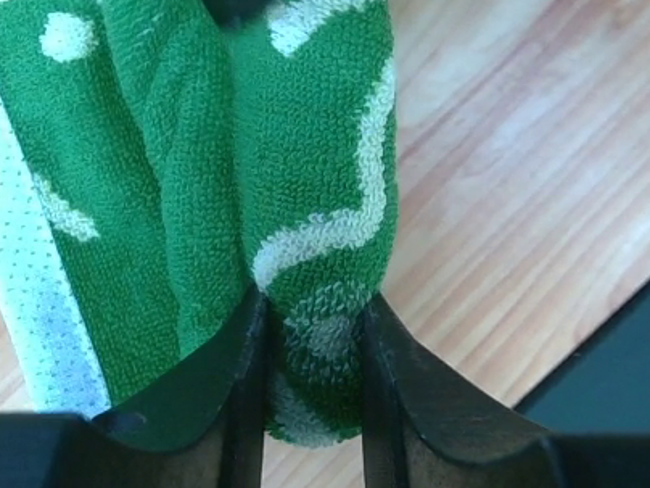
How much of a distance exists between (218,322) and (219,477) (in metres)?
0.070

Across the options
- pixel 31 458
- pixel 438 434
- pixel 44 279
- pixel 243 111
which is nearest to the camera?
pixel 31 458

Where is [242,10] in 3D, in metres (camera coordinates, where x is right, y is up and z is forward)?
(-0.016, 0.045, 0.119)

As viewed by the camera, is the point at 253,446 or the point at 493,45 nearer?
the point at 253,446

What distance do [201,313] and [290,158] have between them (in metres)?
0.041

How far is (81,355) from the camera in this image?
0.147m

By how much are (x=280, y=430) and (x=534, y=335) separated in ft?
0.245

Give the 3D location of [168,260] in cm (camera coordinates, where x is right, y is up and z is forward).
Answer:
(-3.5, -0.4, 14.1)

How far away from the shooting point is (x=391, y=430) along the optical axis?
0.278 feet

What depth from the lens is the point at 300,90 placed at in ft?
0.388

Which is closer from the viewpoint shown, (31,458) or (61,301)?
(31,458)

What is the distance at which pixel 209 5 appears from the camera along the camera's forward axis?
126 mm

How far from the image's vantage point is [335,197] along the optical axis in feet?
0.395

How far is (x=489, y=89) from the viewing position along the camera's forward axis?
157 millimetres

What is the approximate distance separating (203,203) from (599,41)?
0.105 metres

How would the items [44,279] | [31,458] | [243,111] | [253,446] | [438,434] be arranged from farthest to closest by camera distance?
1. [44,279]
2. [243,111]
3. [253,446]
4. [438,434]
5. [31,458]

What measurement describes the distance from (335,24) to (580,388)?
0.114 m

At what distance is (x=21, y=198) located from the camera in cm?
14.6

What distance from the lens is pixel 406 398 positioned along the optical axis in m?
0.087

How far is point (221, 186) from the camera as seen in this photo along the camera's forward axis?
13.4 centimetres

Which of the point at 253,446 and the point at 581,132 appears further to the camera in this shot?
the point at 581,132

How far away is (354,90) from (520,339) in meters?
0.086

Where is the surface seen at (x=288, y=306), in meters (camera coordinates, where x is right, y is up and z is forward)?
(-0.007, -0.012, 0.126)
